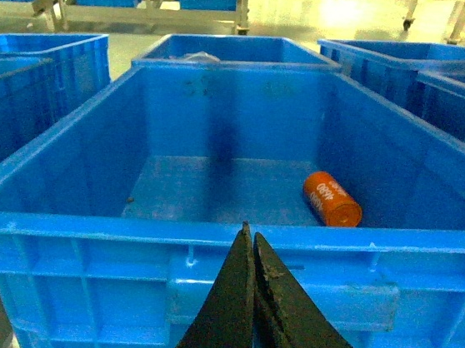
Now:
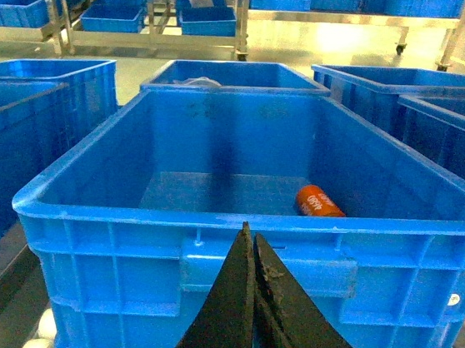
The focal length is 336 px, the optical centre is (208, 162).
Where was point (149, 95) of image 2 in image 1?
[141, 71]
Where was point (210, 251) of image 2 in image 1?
[205, 274]
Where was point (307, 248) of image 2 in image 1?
[333, 268]
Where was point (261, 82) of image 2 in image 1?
[263, 58]
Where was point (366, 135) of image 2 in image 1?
[387, 116]
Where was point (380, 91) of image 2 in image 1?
[396, 66]
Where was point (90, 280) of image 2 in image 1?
[56, 303]
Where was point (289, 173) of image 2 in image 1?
[295, 157]
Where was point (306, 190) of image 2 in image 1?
[315, 177]
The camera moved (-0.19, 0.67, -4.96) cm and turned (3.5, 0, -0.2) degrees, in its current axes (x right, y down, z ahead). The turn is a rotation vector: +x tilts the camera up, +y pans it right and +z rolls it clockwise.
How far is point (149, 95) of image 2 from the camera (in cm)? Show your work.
In image 1: (141, 71)
Lens distortion: small
Corrected for the turn = (141, 71) rotated by (-3.5, 0, 0.2) degrees = (142, 92)
Disparity in x = 142 - 149 = -7 px, too small to triangulate
Depth ~ 56.8 cm
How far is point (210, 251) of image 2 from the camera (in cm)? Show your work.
In image 1: (205, 274)
Lens distortion: small
Corrected for the turn = (205, 274) rotated by (-3.5, 0, 0.2) degrees = (204, 297)
Disparity in y = 297 - 251 = 46 px
Pixels from centre = 297 - 162 = 135 px
Depth = (focal length * move down - pixels from centre * move ahead) / disparity = (336 * 0.67 - 135 * (-4.96)) / 46 = (225.12 - (-669.6)) / 46 = 894.72 / 46 = 19.5 cm
